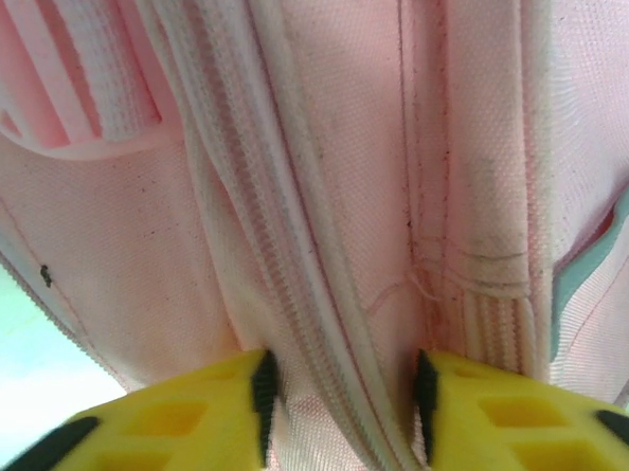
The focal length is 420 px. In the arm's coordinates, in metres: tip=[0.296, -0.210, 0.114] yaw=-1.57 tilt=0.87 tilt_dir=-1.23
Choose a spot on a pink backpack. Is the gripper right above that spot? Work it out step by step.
Pink backpack: at (349, 166)
Where the gripper would land: (347, 369)
Error right in the image ≈ -0.004 m
Error up in the image ≈ 0.046 m
Image right, in the arm's axes = (cos(yaw), sin(yaw)) = (cos(-1.57), sin(-1.57)) = (0.001, -1.000)
Image up, in the arm's axes = (-sin(yaw), cos(yaw)) = (1.000, 0.001)
Move = error right × image right + error up × image up = -0.004 × (0.001, -1.000) + 0.046 × (1.000, 0.001) = (0.046, 0.004) m
Goal = tip + move = (0.296, -0.210) + (0.046, 0.004) = (0.342, -0.206) m
Distance to move = √(0.046² + 0.004²) = 0.046 m
Lined up (within 0.02 m)? 0.046 ≥ 0.02, so no
